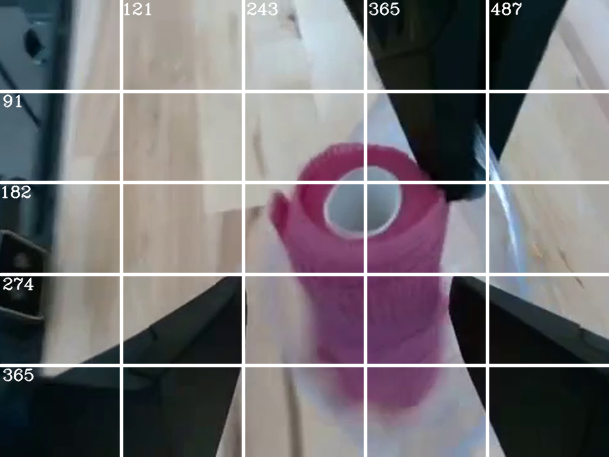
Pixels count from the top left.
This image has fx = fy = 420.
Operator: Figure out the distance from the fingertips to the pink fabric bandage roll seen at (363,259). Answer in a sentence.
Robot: I'd put it at 23 mm.
